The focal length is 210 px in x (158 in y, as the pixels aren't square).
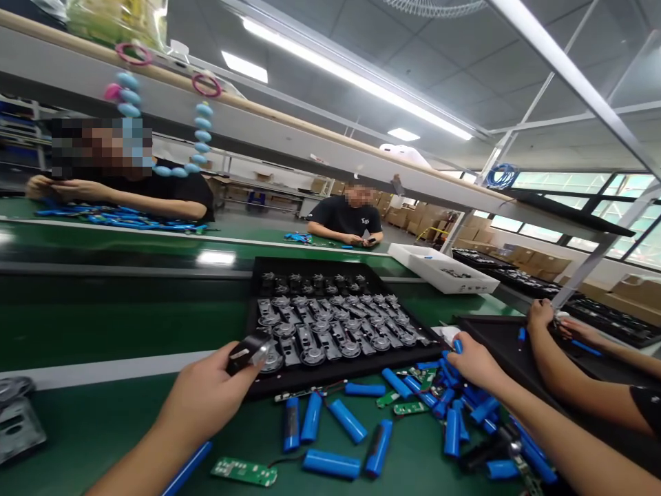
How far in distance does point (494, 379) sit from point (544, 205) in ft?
1.563

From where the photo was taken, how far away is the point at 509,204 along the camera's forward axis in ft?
1.317

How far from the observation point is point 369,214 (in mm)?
1453

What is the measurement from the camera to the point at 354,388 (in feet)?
1.184

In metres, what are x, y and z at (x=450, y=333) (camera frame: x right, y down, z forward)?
(0.319, 0.302, 0.525)

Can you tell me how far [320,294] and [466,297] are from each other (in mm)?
824

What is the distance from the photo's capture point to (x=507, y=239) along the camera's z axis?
14.998ft

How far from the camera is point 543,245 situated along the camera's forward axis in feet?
13.817

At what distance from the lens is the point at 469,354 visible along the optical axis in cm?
34.6

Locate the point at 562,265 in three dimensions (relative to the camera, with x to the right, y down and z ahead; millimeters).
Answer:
(4472, 455, 3312)

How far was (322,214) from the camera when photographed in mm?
1360

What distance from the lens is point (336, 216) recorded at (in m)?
1.390

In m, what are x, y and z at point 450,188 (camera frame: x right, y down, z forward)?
(0.225, -0.150, 0.362)

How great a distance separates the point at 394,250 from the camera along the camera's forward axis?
113.8cm
